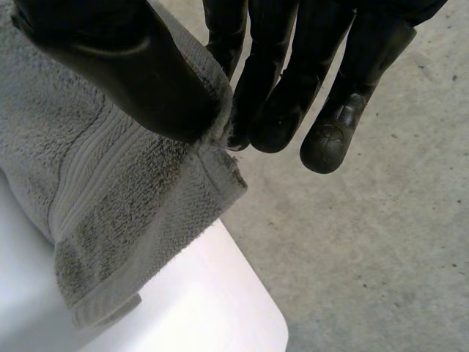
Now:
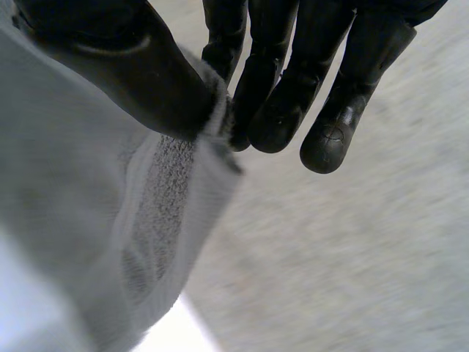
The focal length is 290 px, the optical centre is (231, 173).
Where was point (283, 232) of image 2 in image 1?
[318, 179]
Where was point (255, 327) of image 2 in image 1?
[289, 259]
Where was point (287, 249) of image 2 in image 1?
[321, 195]
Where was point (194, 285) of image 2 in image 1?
[237, 223]
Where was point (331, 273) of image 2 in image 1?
[360, 216]
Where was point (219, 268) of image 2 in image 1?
[260, 209]
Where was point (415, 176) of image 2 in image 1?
[447, 130]
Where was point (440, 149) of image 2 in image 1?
out of view
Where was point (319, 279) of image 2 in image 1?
[349, 221]
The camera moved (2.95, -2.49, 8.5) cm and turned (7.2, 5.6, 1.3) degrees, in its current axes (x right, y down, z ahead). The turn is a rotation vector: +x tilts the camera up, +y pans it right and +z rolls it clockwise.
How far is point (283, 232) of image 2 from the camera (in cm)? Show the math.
In image 1: (318, 179)
Lens distortion: small
Corrected for the turn = (318, 179) rotated by (-7.2, -5.6, -1.3) degrees = (289, 214)
Shift in y = 214 - 232 = -18 px
Pixels from centre = 214 - 173 = 41 px
Depth = (focal length × move down - pixels from centre × move ahead) / shift = (290 × (-2.49) - 41 × 8.5) / (-18) = (-722.1 - 348.5) / (-18) = -1070.6 / (-18) = 59.5 cm
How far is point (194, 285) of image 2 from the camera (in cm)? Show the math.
In image 1: (237, 223)
Lens distortion: small
Corrected for the turn = (237, 223) rotated by (-7.2, -5.6, -1.3) degrees = (210, 262)
Shift in y = 262 - 285 = -23 px
Pixels from centre = 262 - 173 = 89 px
Depth = (focal length × move down - pixels from centre × move ahead) / shift = (290 × (-2.49) - 89 × 8.5) / (-23) = (-722.1 - 756.5) / (-23) = -1478.6 / (-23) = 64.3 cm
